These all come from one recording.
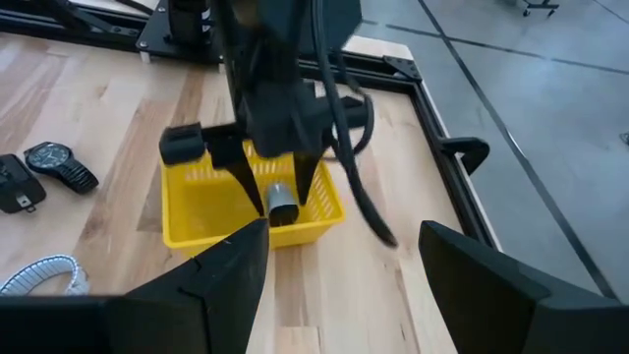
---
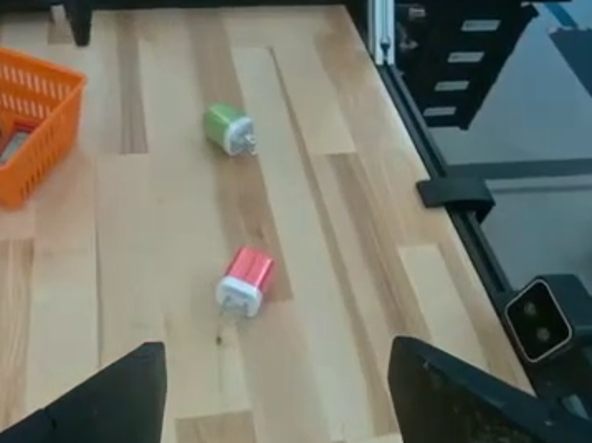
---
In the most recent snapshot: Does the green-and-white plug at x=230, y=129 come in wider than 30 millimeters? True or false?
True.
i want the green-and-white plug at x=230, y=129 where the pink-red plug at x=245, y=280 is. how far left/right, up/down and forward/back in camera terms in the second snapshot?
Right: 10 millimeters; down: 119 millimeters; back: 83 millimeters.
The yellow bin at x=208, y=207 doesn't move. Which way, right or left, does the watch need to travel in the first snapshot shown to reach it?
Right.
